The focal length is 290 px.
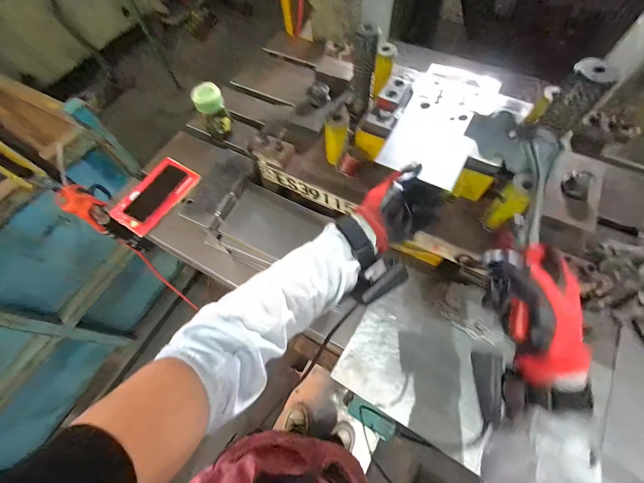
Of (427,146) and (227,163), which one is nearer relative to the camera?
(427,146)

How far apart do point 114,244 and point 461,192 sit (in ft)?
3.95

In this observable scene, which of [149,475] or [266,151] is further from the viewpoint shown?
[266,151]

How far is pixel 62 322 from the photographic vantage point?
100.9 cm

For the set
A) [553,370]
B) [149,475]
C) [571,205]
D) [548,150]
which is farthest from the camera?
[571,205]

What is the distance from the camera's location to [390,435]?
1110 millimetres

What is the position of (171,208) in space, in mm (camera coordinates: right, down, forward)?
(-360, -80, 684)

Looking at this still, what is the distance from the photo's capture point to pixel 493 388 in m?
0.28

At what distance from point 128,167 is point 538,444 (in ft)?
4.12

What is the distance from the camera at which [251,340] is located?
26.1 centimetres

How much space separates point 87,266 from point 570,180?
55.59 inches

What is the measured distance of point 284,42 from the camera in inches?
47.27

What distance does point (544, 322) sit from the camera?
262mm

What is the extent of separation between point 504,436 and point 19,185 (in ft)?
3.50

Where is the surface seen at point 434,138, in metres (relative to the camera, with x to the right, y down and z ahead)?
(0.183, -0.167, 0.465)

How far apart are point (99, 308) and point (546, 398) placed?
4.570 feet

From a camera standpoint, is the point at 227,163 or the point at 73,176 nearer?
the point at 227,163

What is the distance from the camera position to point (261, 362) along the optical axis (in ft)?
0.88

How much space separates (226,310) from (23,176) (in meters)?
0.82

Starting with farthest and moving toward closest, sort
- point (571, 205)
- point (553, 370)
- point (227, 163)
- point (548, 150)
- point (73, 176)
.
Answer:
1. point (73, 176)
2. point (227, 163)
3. point (571, 205)
4. point (548, 150)
5. point (553, 370)

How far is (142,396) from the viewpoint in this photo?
0.643 ft

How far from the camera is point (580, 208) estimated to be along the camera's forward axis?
0.45 meters

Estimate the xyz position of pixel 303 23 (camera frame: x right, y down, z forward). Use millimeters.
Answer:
(-73, -862, 1133)
